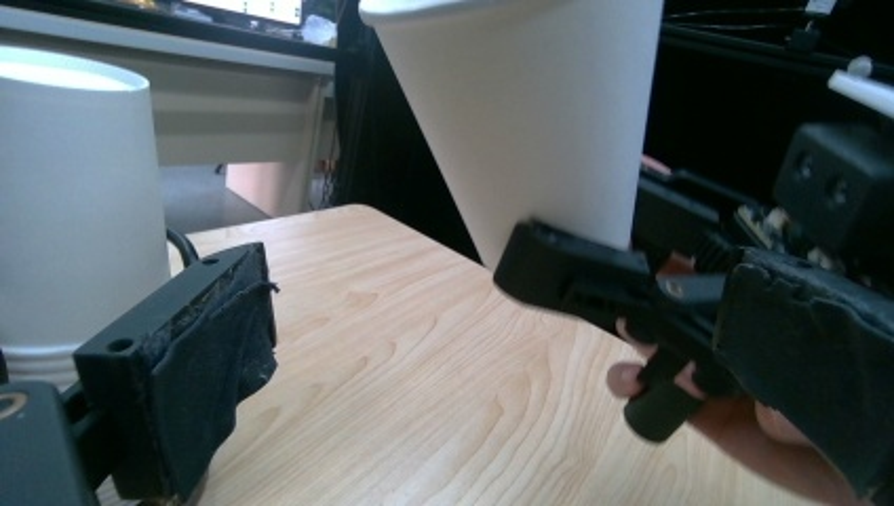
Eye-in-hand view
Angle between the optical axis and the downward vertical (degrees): 66°
